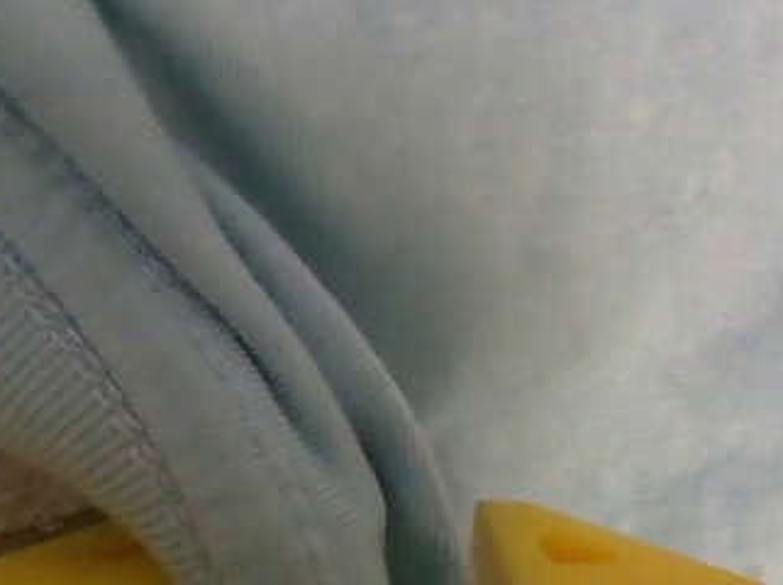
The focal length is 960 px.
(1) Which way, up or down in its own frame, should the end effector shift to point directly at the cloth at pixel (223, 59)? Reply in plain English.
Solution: In gripper coordinates, pointing straight at the cloth at pixel (223, 59) requires the gripper to move up.
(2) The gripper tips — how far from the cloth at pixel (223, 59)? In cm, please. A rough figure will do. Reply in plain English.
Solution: The separation between the fingertips and the cloth at pixel (223, 59) measures 5cm.
